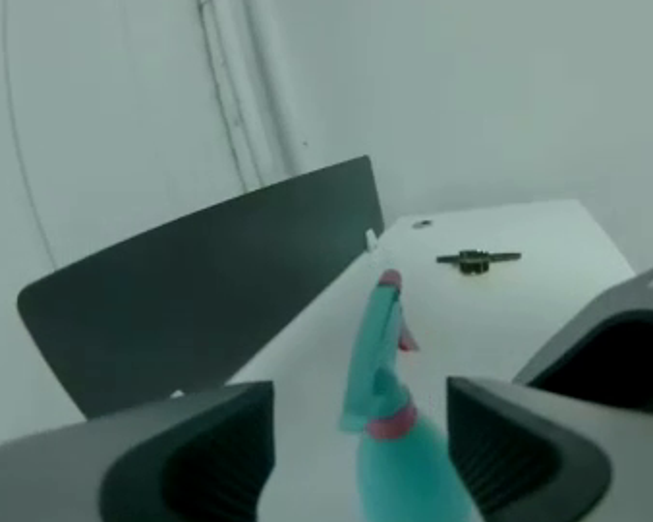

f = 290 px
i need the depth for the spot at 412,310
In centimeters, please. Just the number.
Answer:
48.0
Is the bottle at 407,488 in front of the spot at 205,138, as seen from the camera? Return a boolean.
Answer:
True
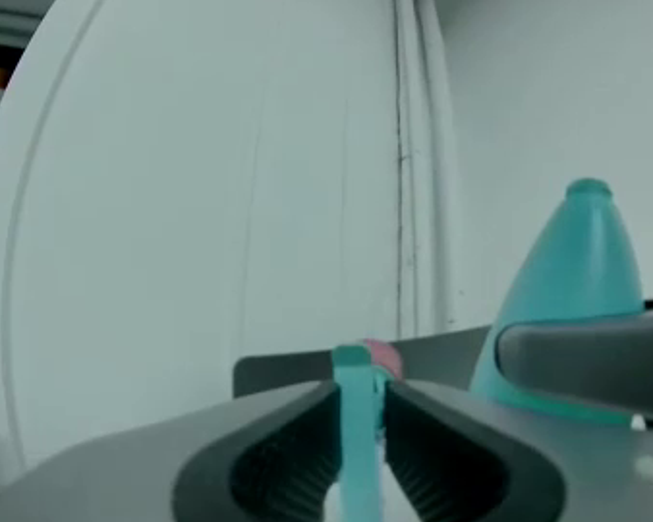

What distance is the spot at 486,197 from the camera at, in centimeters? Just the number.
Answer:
96.5
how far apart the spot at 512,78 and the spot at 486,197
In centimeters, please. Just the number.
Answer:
50.8
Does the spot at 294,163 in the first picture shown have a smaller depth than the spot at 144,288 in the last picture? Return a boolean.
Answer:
False
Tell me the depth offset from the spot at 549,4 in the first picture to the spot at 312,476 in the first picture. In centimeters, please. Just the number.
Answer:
-19.6
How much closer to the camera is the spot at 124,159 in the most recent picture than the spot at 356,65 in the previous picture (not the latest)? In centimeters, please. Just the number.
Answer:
25.6
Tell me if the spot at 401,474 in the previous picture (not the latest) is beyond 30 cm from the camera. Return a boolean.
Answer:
False
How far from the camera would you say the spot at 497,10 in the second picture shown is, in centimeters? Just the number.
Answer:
91.3
